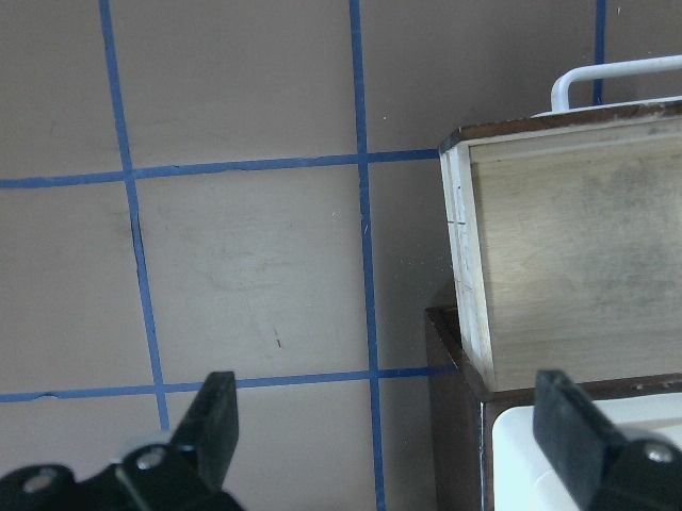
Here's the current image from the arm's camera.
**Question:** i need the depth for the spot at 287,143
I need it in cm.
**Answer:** 51 centimetres

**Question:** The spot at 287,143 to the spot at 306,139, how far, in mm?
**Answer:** 20 millimetres

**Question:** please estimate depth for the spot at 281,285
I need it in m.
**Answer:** 0.53 metres

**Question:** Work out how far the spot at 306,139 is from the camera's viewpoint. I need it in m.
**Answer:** 0.50 metres

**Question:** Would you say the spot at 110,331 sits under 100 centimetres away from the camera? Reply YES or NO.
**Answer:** YES

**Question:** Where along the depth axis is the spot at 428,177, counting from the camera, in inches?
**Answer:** 20 inches

